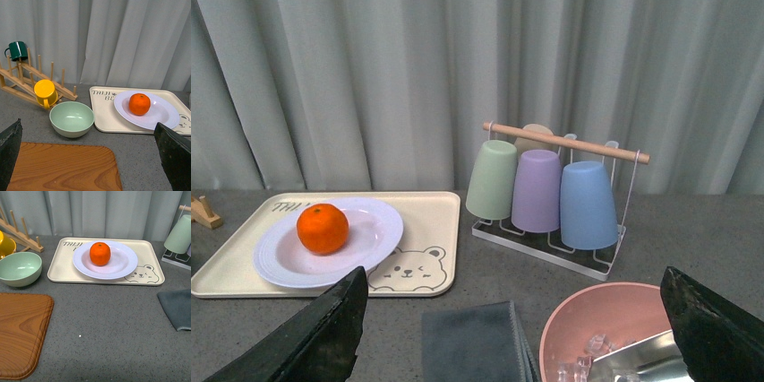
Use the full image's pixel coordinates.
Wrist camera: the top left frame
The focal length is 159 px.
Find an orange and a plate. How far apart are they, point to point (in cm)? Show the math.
Orange: at (139, 104), depth ~ 53.8 cm
Plate: at (161, 115), depth ~ 59.3 cm
Gap in the image plane ~ 11.6 cm
Depth gap = 59.3 - 53.8 = 5.5 cm
Total distance = sqrt(gap in the image plane**2 + depth gap**2) = sqrt(11.6**2 + 5.5**2) = 12.8 cm
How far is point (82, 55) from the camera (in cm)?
70.2
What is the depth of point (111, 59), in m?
0.702
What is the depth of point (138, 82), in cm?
74.0
